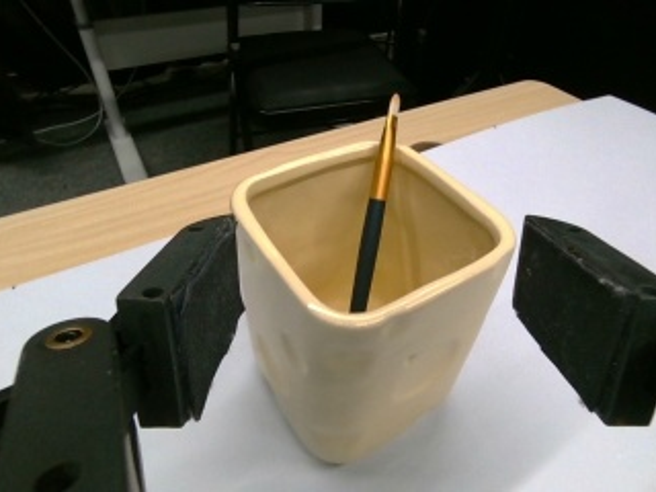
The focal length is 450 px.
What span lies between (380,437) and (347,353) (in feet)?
0.259

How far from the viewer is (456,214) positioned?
0.558 feet

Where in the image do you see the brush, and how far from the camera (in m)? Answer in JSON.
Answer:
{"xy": [374, 224], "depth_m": 0.181}

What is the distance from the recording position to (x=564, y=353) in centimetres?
8.5

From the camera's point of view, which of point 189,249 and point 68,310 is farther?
point 68,310

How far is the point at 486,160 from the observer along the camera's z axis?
38.0cm

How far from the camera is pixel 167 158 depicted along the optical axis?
4.889 feet

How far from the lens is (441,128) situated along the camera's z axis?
462 mm

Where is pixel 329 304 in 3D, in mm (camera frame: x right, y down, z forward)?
(1, 31, 237)

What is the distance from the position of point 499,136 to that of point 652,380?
376 millimetres

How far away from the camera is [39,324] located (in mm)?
251

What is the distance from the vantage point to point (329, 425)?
0.165 m

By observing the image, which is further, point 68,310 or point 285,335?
point 68,310

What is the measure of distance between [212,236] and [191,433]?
0.488 ft

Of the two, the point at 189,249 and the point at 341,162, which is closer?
the point at 189,249

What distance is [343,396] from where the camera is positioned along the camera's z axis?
0.483ft

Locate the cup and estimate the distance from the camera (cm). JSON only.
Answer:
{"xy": [365, 347], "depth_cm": 12.8}

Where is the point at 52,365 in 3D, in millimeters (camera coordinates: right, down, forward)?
(-39, 17, 65)

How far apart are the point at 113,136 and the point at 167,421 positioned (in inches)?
64.10
